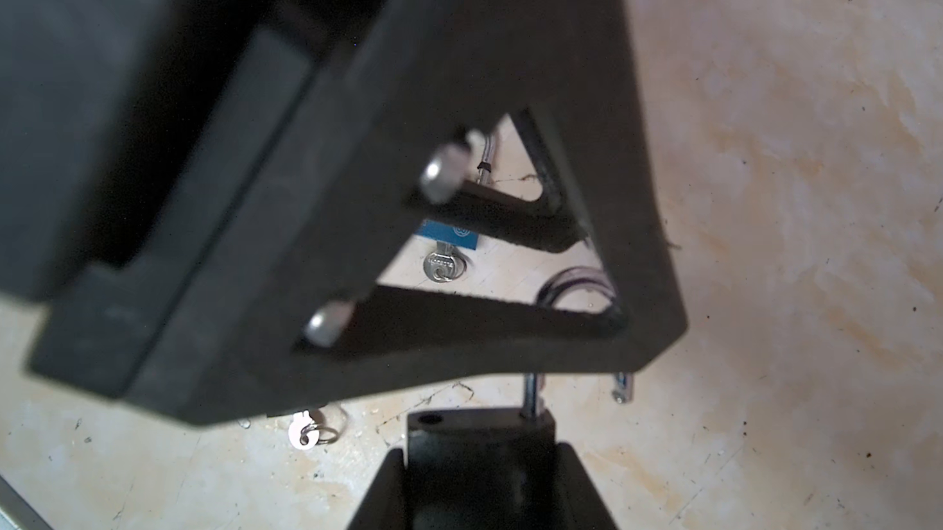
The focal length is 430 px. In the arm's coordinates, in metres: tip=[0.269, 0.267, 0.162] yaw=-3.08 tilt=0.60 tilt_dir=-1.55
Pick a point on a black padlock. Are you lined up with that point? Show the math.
Black padlock: pixel (477, 495)
Going straight down, the gripper lands at: (467, 477)
Offset right in the picture ≈ 0.002 m
Offset up in the picture ≈ 0.002 m
Picture right, in the arm's axes = (cos(yaw), sin(yaw)) = (cos(-3.08), sin(-3.08)) = (-0.998, -0.062)
Picture up, in the arm's axes = (-sin(yaw), cos(yaw)) = (0.062, -0.998)
Move = offset right × picture right + offset up × picture up = 0.002 × (-0.998, -0.062) + 0.002 × (0.062, -0.998) = (-0.002, -0.002) m
Goal = tip + move = (0.269, 0.267) + (-0.002, -0.002) = (0.267, 0.265) m
Length of the move = √((-0.002)² + (-0.002)²) = 0.003 m
Lined up (within 0.02 m)? 0.003 < 0.02, so yes
